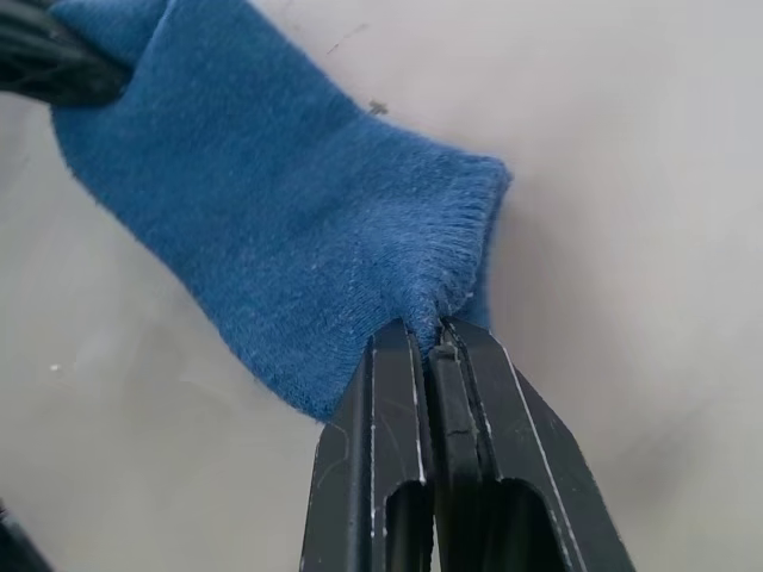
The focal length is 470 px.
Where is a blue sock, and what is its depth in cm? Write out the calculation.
Pixel: (314, 223)
Edge pixels: (189, 290), (324, 76)
Size in the image = √((324 − 189)² + (290 − 76)²) = 253 px
Real size ≈ 7.1 cm
Depth = focal length × real size / size in the image = 470 × 7.1 / 253 = 13.2 cm
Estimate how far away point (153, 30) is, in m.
0.129
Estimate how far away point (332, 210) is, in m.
0.122
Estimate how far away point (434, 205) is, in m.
0.110
